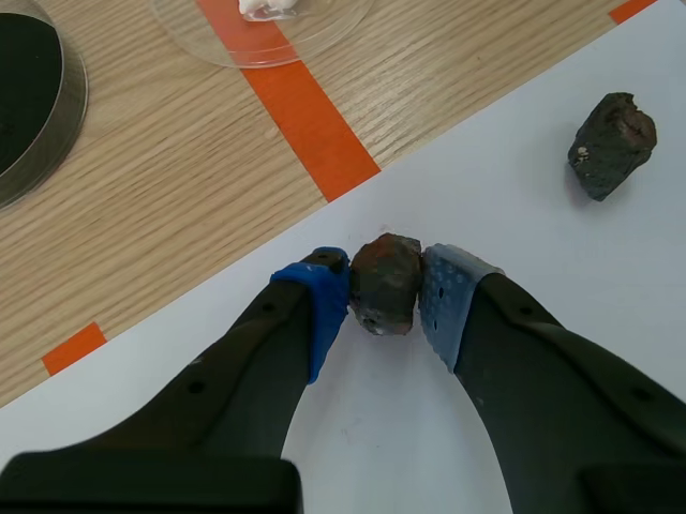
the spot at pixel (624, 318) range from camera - 11.9 cm
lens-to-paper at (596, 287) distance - 12.2 cm
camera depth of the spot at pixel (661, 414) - 6.6 cm
